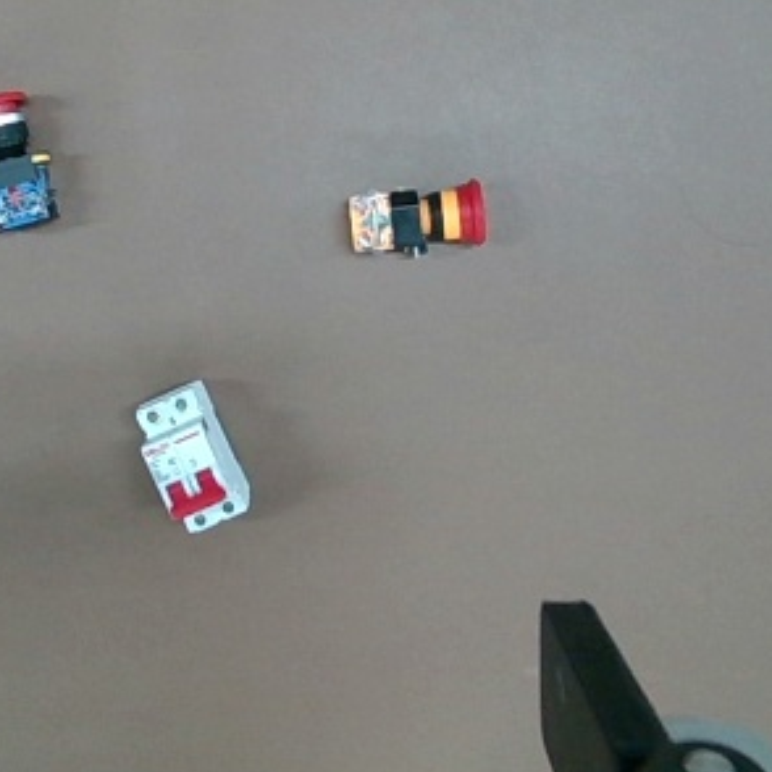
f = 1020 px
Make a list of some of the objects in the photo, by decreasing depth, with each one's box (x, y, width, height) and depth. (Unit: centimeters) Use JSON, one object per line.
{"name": "small electronic component", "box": [349, 179, 139, 78], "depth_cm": 57.9}
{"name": "white circuit breaker", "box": [137, 381, 112, 152], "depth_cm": 55.0}

